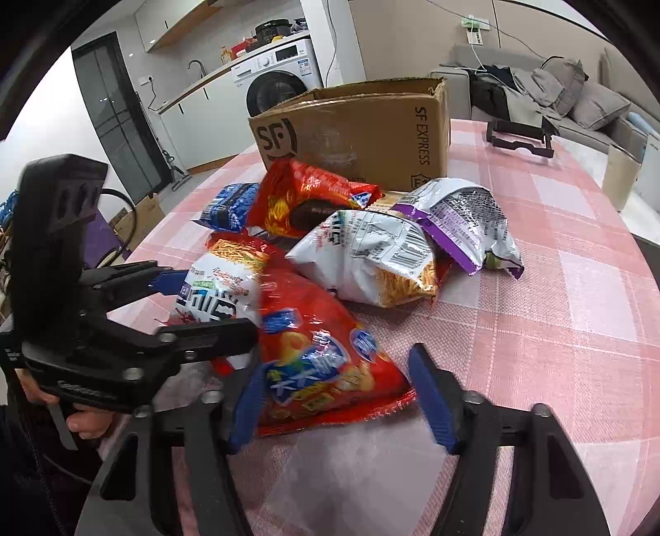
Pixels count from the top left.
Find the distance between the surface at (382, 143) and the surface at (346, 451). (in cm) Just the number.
24.0

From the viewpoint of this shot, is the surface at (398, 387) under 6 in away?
yes

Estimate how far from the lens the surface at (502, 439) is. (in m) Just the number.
0.056

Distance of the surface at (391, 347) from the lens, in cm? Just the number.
14.8

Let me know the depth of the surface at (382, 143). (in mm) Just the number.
204

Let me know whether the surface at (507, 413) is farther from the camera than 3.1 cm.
yes

